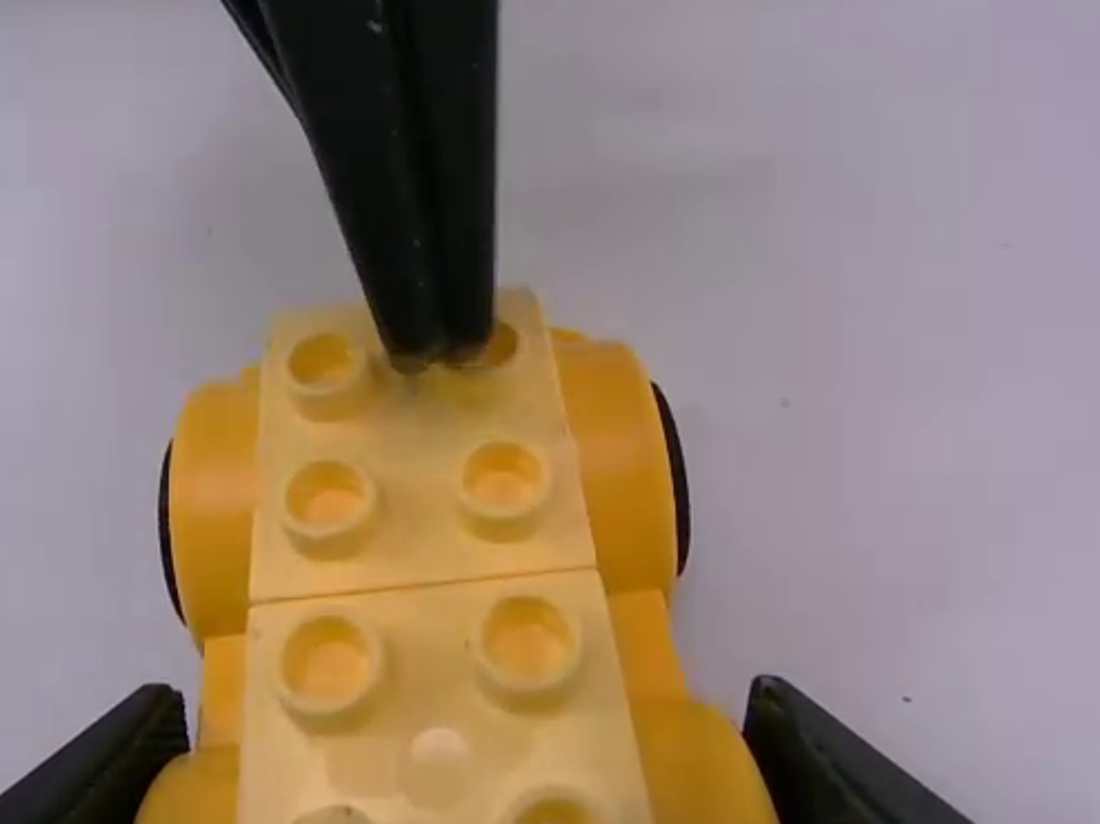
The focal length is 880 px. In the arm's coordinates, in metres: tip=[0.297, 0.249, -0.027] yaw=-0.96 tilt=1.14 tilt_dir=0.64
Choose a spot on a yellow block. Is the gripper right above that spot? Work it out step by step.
Yellow block: pixel (441, 767)
Going straight down, the gripper lands at: (462, 731)
Offset right in the picture: about -0.001 m
Offset up in the picture: about -0.012 m
Picture right, in the arm's axes = (cos(yaw), sin(yaw)) = (cos(-0.96), sin(-0.96)) = (0.574, -0.819)
Picture up, in the arm's axes = (-sin(yaw), cos(yaw)) = (0.819, 0.574)
Move = offset right * picture right + offset up * picture up = -0.001 * (0.574, -0.819) + (-0.012) * (0.819, 0.574) = (-0.010, -0.006) m
Target = tip + move = (0.297, 0.249) + (-0.010, -0.006) = (0.287, 0.243) m
Length of the move = sqrt((-0.010)^2 + (-0.006)^2) = 0.012 m
Lined up (within 0.02 m)? 0.012 < 0.02, so yes
